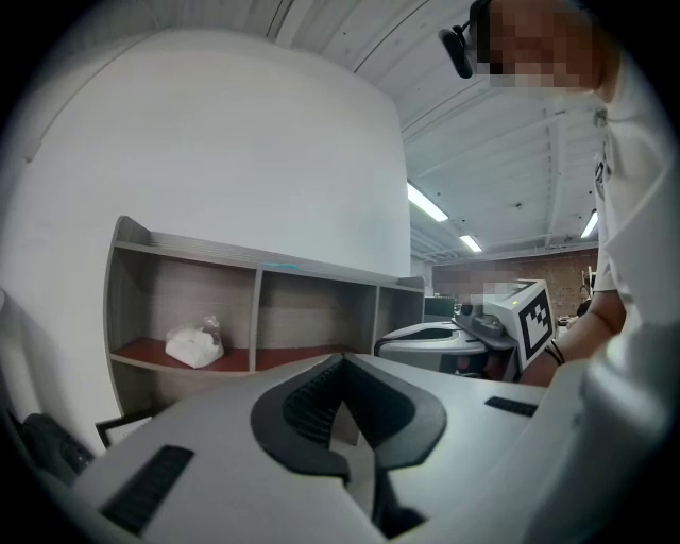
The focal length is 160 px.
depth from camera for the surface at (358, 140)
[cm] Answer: 66.5 centimetres
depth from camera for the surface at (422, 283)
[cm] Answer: 59.7 centimetres
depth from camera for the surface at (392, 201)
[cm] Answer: 74.2 centimetres
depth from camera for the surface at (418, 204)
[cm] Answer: 190.3 centimetres
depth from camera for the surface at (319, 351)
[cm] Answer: 44.3 centimetres
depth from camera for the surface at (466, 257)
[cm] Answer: 426.6 centimetres
